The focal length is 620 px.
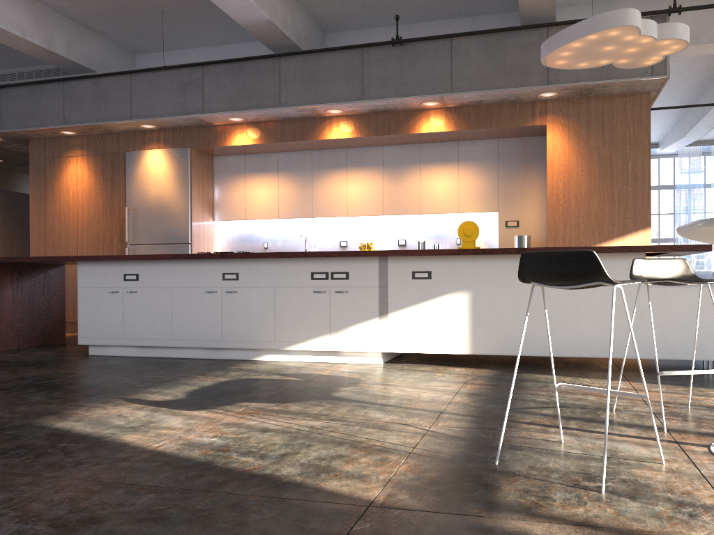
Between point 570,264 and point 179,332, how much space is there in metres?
4.32

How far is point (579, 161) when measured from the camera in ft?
22.3

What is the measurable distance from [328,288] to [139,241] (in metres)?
4.01

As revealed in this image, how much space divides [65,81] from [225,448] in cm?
709

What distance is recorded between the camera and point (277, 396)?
3817 mm

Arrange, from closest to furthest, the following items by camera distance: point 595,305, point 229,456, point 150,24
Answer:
1. point 229,456
2. point 595,305
3. point 150,24

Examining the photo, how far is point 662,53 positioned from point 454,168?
2870mm

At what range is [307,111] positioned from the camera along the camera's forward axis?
288 inches

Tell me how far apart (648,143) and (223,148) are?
512 cm

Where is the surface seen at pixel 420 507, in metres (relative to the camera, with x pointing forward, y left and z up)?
(1.96, -0.12, -0.72)

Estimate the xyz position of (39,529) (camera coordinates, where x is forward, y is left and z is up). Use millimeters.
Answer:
(1800, 1002, -726)

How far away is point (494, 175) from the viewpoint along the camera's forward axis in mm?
7570

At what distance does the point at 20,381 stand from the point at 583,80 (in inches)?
226

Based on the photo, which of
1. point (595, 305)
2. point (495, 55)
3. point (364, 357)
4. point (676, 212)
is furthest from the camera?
point (676, 212)

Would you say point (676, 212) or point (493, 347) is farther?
point (676, 212)

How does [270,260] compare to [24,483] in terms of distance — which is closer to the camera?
[24,483]

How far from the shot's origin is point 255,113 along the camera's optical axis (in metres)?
7.37

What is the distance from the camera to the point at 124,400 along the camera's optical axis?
371cm

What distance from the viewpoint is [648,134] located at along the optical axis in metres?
6.61

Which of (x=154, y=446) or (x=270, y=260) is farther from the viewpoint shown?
(x=270, y=260)

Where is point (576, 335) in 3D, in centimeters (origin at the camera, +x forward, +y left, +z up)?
(479, -150, -42)

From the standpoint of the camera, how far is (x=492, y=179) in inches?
298

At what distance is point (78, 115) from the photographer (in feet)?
25.8
